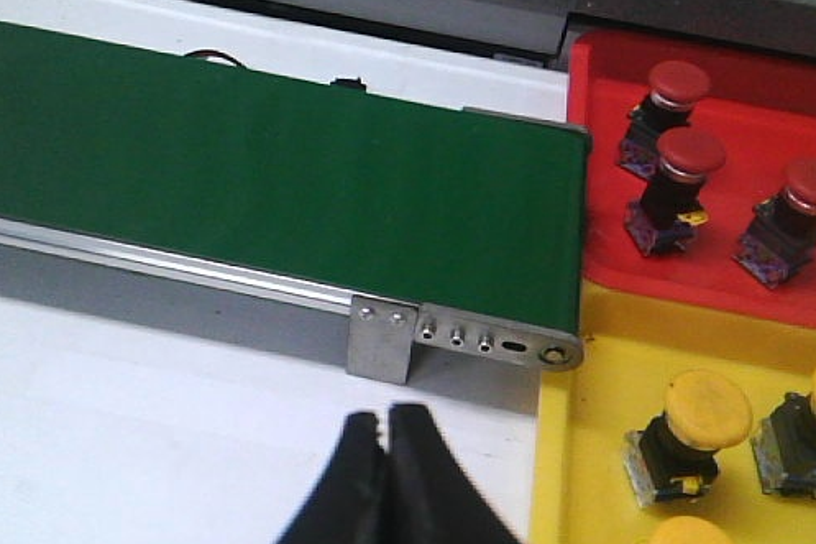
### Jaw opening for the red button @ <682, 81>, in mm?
36mm

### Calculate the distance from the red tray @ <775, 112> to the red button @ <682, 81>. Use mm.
152mm

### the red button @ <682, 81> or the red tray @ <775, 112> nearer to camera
the red button

